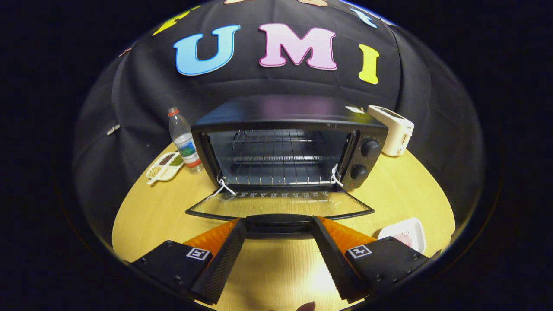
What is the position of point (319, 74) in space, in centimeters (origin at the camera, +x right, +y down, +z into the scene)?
(19.1, -47.0, 55.2)

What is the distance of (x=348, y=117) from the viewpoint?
0.711 ft

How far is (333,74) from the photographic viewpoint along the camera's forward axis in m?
0.55

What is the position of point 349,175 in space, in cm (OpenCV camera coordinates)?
(14.6, 4.3, 26.6)

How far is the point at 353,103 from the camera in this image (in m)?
0.67

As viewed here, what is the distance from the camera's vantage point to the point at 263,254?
18.6 centimetres

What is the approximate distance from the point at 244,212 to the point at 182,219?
163 mm

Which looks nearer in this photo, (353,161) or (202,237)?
(202,237)

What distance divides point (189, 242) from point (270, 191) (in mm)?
242

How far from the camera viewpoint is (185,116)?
0.60m

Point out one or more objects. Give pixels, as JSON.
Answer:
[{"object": "toaster oven", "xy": [284, 147]}, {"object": "bench", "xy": [401, 195]}]

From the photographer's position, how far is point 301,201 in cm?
29.5

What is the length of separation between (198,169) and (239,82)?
0.48 m

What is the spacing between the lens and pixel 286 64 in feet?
1.66

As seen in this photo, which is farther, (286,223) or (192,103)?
(192,103)

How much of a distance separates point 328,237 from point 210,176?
26.6 cm

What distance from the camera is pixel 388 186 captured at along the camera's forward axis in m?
0.31

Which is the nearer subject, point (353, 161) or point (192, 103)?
point (353, 161)
